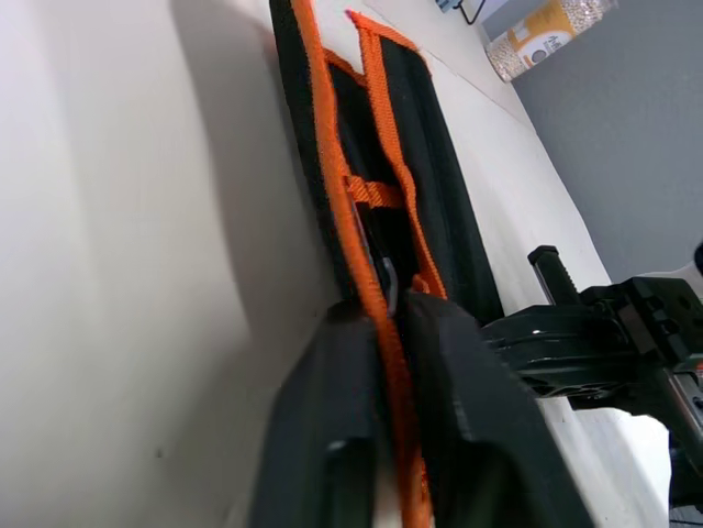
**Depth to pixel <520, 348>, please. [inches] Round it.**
About 6 in.

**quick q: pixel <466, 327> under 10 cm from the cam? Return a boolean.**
True

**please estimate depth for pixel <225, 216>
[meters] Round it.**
About 0.11 m.

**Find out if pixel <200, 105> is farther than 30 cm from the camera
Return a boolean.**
False

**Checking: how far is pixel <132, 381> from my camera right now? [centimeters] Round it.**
About 8 cm.

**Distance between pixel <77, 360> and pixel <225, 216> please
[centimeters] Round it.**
About 5 cm.

